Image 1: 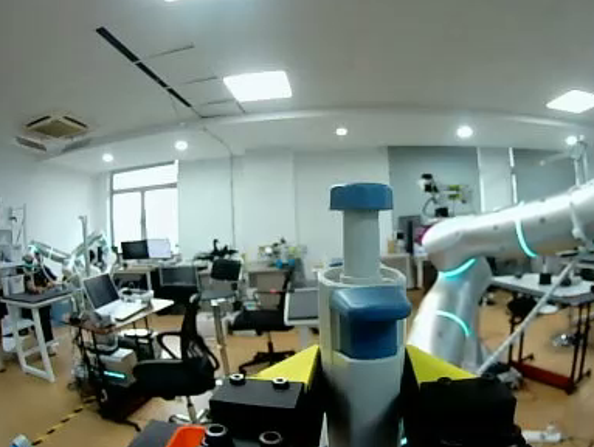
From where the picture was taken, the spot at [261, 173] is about 5.4 metres away.
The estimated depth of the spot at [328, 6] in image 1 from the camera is 1.9 metres.
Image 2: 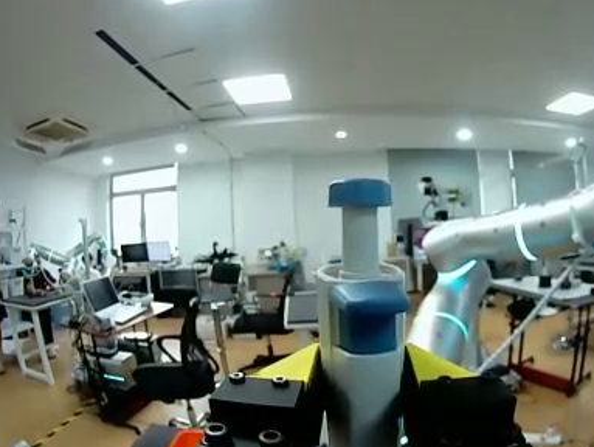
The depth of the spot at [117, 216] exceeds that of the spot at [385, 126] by 1.6 metres.
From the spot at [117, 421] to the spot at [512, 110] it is 5.2 metres.
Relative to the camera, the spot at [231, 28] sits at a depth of 2.0 metres.
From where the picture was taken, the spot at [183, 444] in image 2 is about 0.6 metres away.
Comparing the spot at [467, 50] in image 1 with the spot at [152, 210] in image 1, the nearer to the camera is the spot at [467, 50] in image 1.
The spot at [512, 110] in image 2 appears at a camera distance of 3.4 metres.
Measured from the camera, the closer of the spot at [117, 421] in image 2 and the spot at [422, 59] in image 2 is the spot at [117, 421] in image 2.
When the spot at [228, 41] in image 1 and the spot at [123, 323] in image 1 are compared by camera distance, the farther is the spot at [228, 41] in image 1.
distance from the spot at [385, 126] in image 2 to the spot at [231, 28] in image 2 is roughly 2.7 metres
